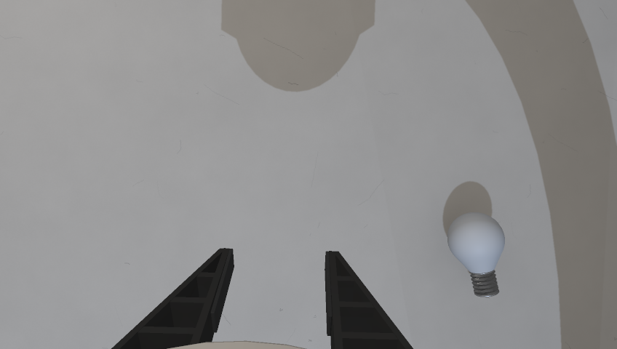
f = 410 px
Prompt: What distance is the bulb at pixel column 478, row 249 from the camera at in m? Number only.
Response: 0.271

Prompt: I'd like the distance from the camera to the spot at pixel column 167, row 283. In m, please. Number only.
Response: 0.283

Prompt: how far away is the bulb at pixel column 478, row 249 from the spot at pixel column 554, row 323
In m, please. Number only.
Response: 0.109

